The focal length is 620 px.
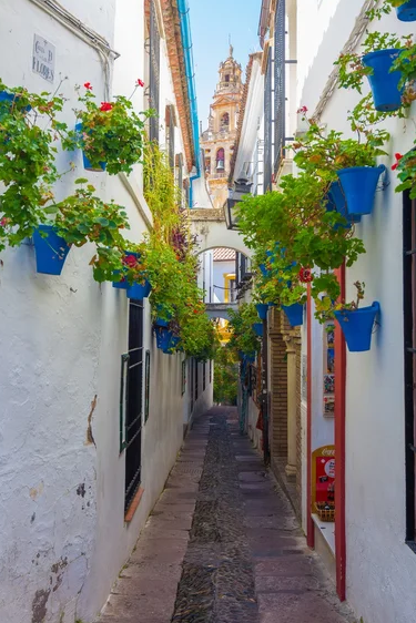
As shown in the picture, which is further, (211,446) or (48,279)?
(211,446)

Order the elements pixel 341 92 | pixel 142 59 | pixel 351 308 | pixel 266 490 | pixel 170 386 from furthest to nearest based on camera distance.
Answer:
pixel 170 386 > pixel 266 490 > pixel 142 59 > pixel 341 92 > pixel 351 308

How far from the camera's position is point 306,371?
22.3 feet

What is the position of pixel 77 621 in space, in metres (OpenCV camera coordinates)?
(-0.86, 2.04, 4.05)

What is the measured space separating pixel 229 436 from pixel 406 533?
15.4 meters

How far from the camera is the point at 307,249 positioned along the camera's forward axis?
351 cm

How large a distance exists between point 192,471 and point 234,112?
3819cm

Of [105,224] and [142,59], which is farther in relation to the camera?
[142,59]

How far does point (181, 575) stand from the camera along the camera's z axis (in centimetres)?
559

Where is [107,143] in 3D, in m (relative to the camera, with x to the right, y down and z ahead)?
(-0.62, -1.03, 3.82)

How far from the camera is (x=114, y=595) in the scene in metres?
4.99

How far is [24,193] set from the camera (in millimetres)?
2921

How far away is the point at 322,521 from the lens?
6.08 metres

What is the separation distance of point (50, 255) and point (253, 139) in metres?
14.1

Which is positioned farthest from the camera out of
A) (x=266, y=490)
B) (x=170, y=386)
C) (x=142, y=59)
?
(x=170, y=386)

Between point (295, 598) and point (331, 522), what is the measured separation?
118cm

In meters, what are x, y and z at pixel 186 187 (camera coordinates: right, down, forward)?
(-0.55, -3.24, 16.28)

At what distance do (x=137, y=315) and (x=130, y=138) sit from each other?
324 centimetres

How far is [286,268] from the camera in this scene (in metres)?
4.49

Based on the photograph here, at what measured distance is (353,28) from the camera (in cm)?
434

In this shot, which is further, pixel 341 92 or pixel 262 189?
pixel 262 189

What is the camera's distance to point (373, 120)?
338 centimetres

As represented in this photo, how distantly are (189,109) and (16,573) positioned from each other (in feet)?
37.2
